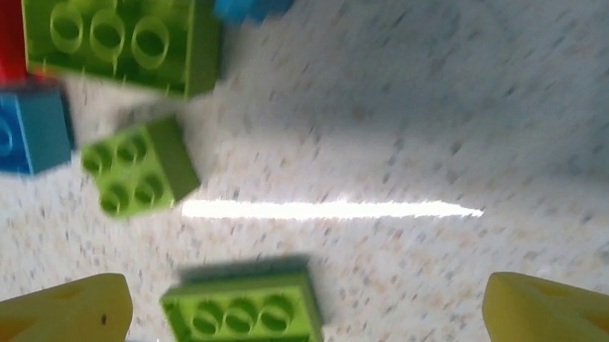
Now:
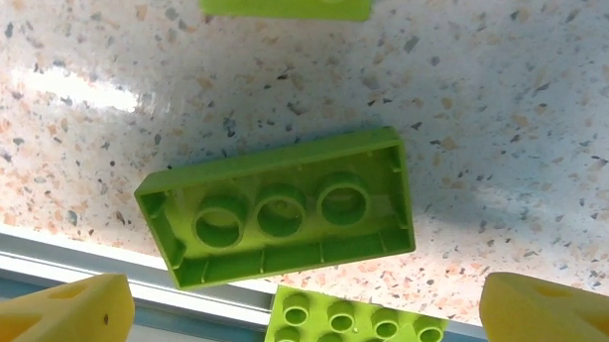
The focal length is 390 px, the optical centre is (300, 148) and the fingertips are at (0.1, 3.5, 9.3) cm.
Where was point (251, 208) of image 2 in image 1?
[223, 315]
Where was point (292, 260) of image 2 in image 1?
out of view
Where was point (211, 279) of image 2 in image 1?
out of view
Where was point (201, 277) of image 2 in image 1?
out of view
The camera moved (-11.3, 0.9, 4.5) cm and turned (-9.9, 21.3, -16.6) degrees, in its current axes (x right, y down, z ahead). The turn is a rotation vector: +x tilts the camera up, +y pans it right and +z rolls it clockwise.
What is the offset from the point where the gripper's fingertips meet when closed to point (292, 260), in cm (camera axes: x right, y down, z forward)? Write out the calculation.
Same point in image 1: out of view, so can't triangulate
Estimated depth ≈ 10.7 cm
Right of the camera = (x − centre x) × depth / focal length = (292 − 300) × 10.7 / 390 = -0.2 cm
Down from the camera = (y − centre y) × depth / focal length = (260 − 148) × 10.7 / 390 = 3.1 cm
Offset = (right, down, depth) − fingertips = (-0.2, 3.1, 10.7) − (0.1, 3.5, 9.3) = (-0.3, -0.4, 1.4) cm
Would closing now pinch that exact spot? maybe
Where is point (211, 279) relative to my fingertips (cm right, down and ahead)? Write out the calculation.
Same point in image 1: out of view, so can't triangulate
Estimated depth ≈ 10.9 cm
Right of the camera = (x − centre x) × depth / focal length = (211 − 300) × 10.9 / 390 = -2.5 cm
Down from the camera = (y − centre y) × depth / focal length = (279 − 148) × 10.9 / 390 = 3.7 cm
Offset = (right, down, depth) − fingertips = (-2.5, 3.7, 10.9) − (0.1, 3.5, 9.3) = (-2.6, 0.2, 1.6) cm
Would closing now pinch that exact spot? maybe
